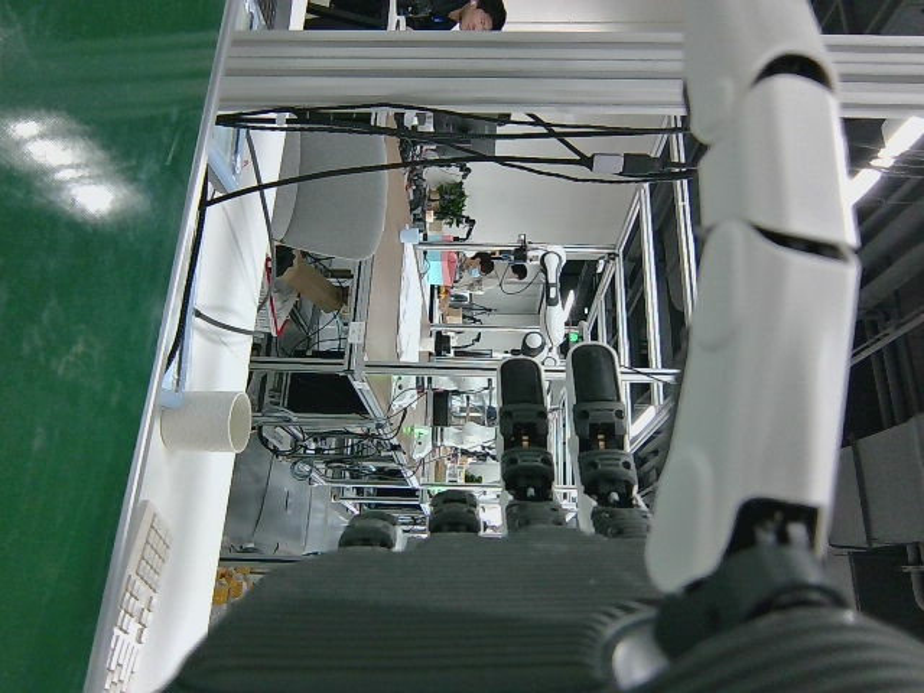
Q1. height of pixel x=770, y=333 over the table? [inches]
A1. Its height is 6.6in.

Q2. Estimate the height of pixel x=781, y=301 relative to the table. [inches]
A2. Its height is 6.6in.

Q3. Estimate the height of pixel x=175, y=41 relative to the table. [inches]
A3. It's 0.0in up.

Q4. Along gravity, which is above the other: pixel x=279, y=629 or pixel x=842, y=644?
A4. It's pixel x=842, y=644.

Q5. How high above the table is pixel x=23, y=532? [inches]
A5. It's 0.0in up.

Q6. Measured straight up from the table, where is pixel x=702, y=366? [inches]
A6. It's 6.4in up.

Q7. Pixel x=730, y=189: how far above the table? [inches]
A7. It's 6.5in up.

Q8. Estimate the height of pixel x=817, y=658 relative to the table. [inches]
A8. It's 6.7in up.

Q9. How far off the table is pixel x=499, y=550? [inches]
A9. Its height is 5.6in.

